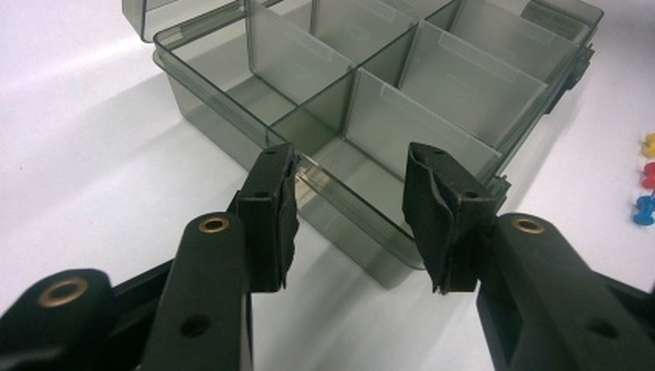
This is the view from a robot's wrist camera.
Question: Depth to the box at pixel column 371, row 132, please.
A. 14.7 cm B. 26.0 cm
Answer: A. 14.7 cm

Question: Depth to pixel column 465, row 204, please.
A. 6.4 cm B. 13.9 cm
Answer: A. 6.4 cm

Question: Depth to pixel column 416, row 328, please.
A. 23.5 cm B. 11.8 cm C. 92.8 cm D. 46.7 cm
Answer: B. 11.8 cm

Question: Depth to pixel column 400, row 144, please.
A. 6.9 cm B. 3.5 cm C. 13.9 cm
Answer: C. 13.9 cm

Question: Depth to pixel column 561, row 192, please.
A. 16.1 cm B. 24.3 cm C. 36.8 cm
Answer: A. 16.1 cm

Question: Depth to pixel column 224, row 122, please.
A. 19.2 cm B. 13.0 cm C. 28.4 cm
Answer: B. 13.0 cm

